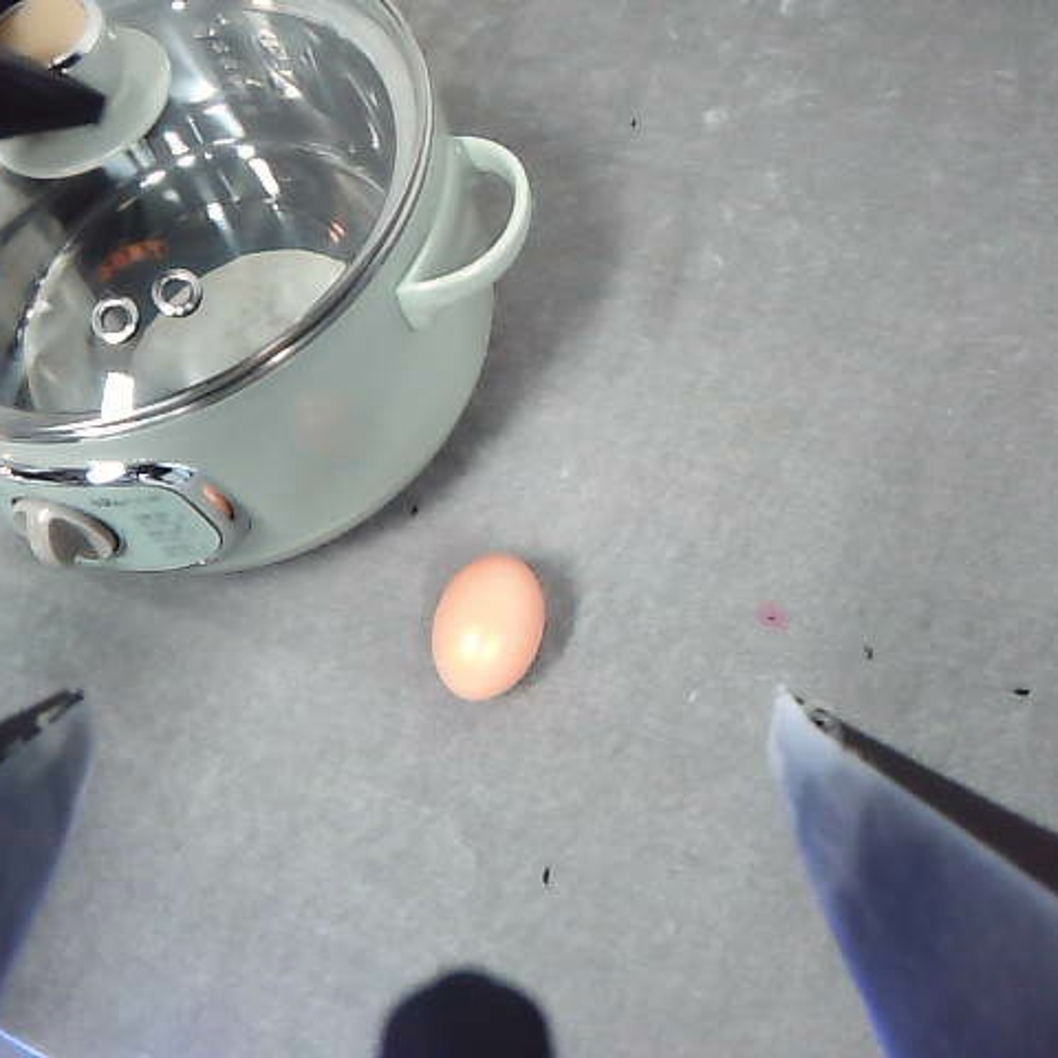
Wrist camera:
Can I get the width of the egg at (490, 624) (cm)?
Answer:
4.2cm.
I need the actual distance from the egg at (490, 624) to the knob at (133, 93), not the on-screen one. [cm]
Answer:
22.6cm.
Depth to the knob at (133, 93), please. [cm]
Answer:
34.2cm.
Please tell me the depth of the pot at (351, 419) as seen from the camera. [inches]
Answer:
14.4in.
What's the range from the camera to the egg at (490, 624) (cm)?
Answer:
37.8cm.
